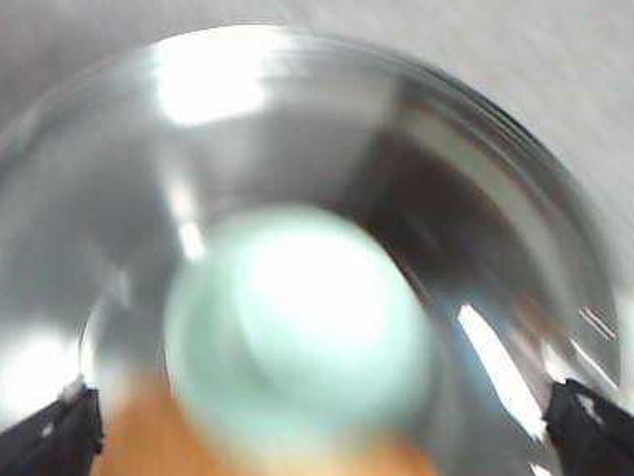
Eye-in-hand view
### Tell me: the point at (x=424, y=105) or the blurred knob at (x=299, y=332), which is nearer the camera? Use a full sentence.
Depth-wise, of the point at (x=424, y=105) and the blurred knob at (x=299, y=332), the nearer is the blurred knob at (x=299, y=332).

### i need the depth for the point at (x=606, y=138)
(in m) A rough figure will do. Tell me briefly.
The point at (x=606, y=138) is at a depth of 0.36 metres.

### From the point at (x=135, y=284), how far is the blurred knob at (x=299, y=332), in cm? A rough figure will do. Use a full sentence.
The distance from the point at (x=135, y=284) to the blurred knob at (x=299, y=332) is 7 centimetres.

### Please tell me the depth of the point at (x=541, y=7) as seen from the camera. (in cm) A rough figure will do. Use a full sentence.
The z-distance from the camera to the point at (x=541, y=7) is 38 centimetres.

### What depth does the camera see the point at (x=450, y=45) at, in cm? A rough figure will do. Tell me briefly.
The depth of the point at (x=450, y=45) is 36 centimetres.

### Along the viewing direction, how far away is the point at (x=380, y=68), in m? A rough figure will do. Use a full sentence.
In this image, the depth of the point at (x=380, y=68) is roughly 0.19 metres.

